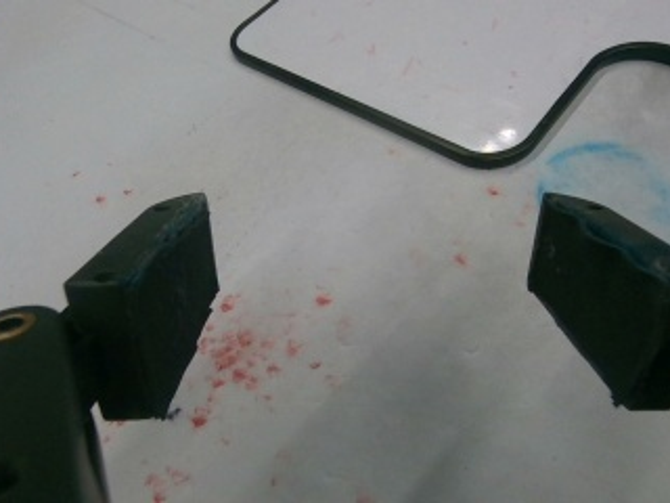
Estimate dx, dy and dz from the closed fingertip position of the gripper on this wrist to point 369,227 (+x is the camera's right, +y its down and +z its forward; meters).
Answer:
(0.004, -0.004, 0.049)

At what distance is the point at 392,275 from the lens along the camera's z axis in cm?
14.5

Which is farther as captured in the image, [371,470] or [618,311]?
[371,470]

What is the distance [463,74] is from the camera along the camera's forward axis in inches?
7.15

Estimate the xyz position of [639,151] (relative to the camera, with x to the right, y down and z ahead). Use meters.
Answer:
(0.104, -0.034, 0.151)

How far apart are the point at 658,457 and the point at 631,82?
0.133 meters

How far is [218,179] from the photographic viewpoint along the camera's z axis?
7.21 inches

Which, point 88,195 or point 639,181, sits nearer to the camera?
point 639,181

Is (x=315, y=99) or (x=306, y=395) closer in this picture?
(x=306, y=395)

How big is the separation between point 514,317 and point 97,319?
0.107m

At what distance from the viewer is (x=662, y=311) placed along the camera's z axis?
0.229ft

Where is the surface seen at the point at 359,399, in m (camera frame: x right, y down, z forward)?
(0.007, 0.041, 0.127)

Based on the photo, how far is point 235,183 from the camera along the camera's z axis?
18.0cm

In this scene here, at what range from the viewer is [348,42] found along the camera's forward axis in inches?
8.18

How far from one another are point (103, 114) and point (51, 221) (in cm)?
6.3

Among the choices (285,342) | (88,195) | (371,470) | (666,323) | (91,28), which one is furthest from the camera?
(91,28)

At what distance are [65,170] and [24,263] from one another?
4.7 cm

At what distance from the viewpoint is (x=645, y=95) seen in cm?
16.3

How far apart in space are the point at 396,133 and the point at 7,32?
268 millimetres

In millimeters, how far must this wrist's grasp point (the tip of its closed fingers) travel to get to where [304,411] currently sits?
57

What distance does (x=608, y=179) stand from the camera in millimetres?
148

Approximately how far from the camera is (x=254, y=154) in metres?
0.187

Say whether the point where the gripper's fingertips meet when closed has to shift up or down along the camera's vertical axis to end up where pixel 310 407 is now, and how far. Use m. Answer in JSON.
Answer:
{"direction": "down", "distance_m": 0.049}

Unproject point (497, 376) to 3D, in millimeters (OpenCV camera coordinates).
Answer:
(45, 34, 123)

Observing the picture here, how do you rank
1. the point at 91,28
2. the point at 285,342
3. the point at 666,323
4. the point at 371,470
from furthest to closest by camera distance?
the point at 91,28, the point at 285,342, the point at 371,470, the point at 666,323

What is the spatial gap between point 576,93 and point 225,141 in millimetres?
141

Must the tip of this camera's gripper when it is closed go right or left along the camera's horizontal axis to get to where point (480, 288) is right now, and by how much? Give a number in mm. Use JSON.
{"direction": "right", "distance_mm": 36}
